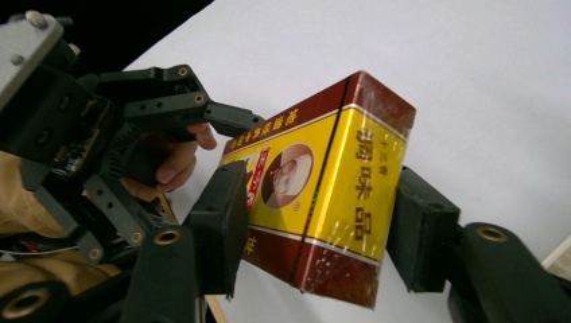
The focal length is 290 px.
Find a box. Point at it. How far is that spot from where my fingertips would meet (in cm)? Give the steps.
Where the fingertips would meet: at (308, 178), depth ~ 11.2 cm
Box: at (322, 152), depth ~ 7.8 cm
Ahead = object depth - fingertip depth = 7.8 - 11.2 = -3.4 cm
Right of the fingertips ~ 0.1 cm
Down from the fingertips ~ -0.9 cm
Total distance = sqrt(ahead**2 + right**2 + down**2) = sqrt((-3.4)**2 + 0.1**2 + (-0.9)**2) = 3.5 cm
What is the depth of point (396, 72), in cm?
30.8
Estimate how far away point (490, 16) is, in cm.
30.3
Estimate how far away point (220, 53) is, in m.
0.422
